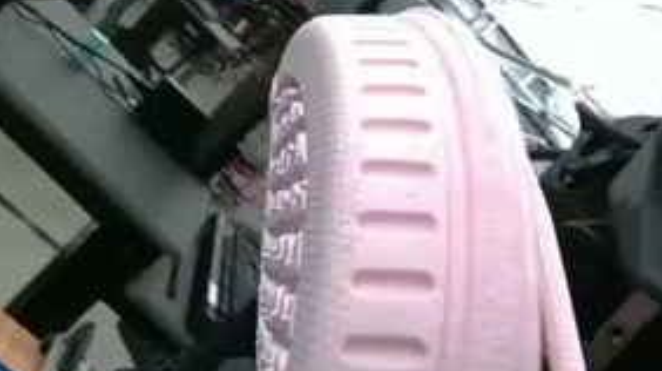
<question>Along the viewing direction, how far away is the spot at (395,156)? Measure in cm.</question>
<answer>6.8 cm.</answer>
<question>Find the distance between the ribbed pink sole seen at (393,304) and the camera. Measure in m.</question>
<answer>0.061 m.</answer>
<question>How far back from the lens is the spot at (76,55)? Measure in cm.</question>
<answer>117.0 cm.</answer>
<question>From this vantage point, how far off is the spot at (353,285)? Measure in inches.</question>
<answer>2.4 in.</answer>
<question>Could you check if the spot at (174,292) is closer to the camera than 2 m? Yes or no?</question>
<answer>Yes.</answer>
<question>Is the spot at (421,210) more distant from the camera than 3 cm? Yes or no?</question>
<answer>Yes.</answer>
